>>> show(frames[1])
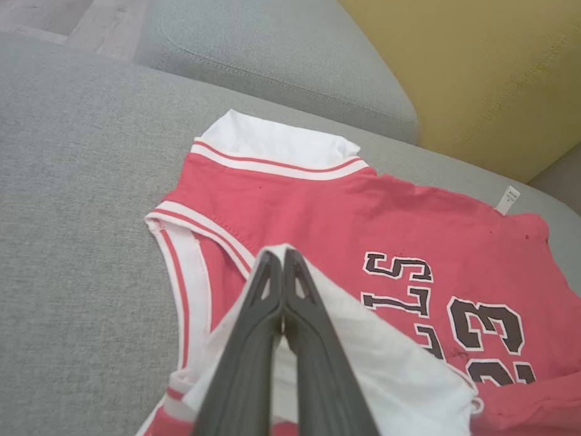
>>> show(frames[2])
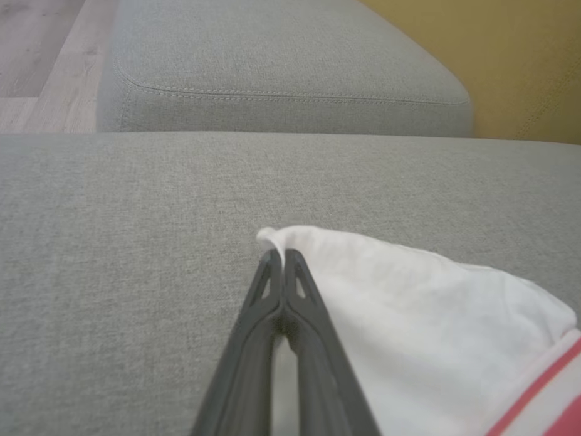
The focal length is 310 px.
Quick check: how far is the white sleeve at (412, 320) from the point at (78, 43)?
147.3 cm

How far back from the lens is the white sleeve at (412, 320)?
12.1 cm

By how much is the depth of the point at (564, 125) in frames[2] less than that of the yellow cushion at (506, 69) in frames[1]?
7.6 cm

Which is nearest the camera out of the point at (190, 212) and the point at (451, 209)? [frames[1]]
The point at (190, 212)

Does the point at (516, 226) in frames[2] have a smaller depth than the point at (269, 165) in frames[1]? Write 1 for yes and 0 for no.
1

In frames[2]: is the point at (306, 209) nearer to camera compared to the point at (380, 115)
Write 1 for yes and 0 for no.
1

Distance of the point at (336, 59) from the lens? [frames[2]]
42.4 cm

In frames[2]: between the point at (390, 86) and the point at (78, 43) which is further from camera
The point at (78, 43)

